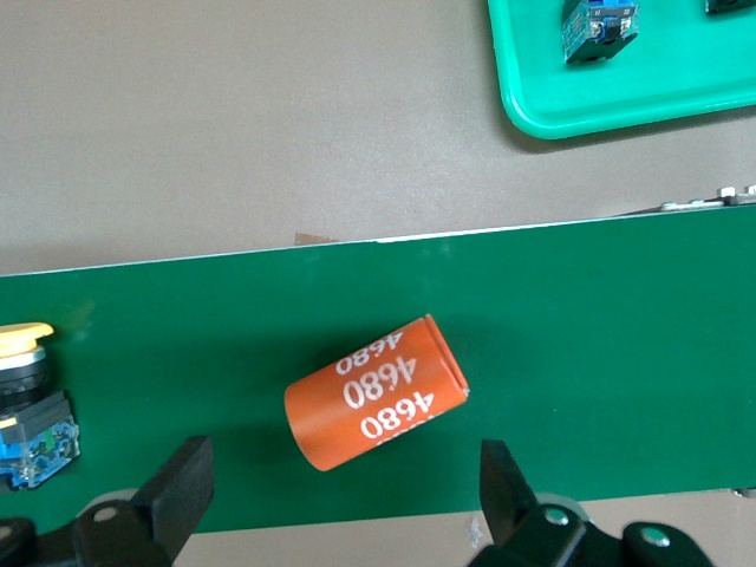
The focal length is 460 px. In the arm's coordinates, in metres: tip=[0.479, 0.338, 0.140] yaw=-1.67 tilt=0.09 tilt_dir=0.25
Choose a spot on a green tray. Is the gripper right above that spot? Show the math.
Green tray: at (689, 65)
Going straight down, the gripper lands at: (355, 429)
Error right in the picture ≈ 0.209 m
Error up in the picture ≈ 0.197 m
Picture right, in the arm's axes = (cos(yaw), sin(yaw)) = (cos(-1.67), sin(-1.67)) = (-0.099, -0.995)
Picture up, in the arm's axes = (-sin(yaw), cos(yaw)) = (0.995, -0.099)
Move = error right × picture right + error up × picture up = 0.209 × (-0.099, -0.995) + 0.197 × (0.995, -0.099) = (0.175, -0.227) m
Goal = tip + move = (0.479, 0.338) + (0.175, -0.227) = (0.654, 0.111) m
Distance to move = √(0.175² + (-0.227)²) = 0.287 m
Lined up (within 0.02 m)? 0.287 ≥ 0.02, so no
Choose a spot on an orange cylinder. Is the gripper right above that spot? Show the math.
Orange cylinder: at (397, 383)
Going straight down, the gripper lands at: (355, 429)
Error right in the picture ≈ 0.017 m
Error up in the picture ≈ 0.019 m
Picture right, in the arm's axes = (cos(yaw), sin(yaw)) = (cos(-1.67), sin(-1.67)) = (-0.099, -0.995)
Picture up, in the arm's axes = (-sin(yaw), cos(yaw)) = (0.995, -0.099)
Move = error right × picture right + error up × picture up = 0.017 × (-0.099, -0.995) + 0.019 × (0.995, -0.099) = (0.017, -0.019) m
Goal = tip + move = (0.479, 0.338) + (0.017, -0.019) = (0.496, 0.319) m
Distance to move = √(0.017² + (-0.019)²) = 0.025 m
Lined up (within 0.02 m)? 0.025 ≥ 0.02, so no
